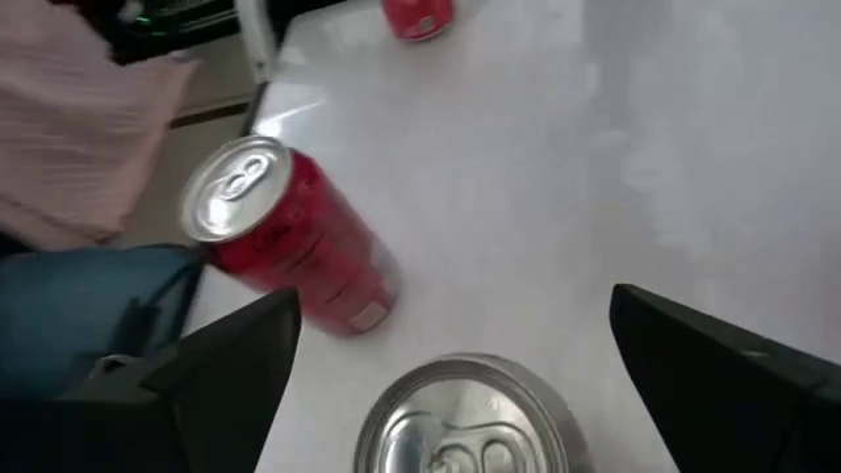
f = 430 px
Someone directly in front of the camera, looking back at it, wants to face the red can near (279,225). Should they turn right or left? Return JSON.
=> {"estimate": "right"}
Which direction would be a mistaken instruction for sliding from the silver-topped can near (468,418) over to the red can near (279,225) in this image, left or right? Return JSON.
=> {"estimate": "right"}
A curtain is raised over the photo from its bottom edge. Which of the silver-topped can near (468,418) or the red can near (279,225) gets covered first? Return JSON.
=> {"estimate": "the silver-topped can"}
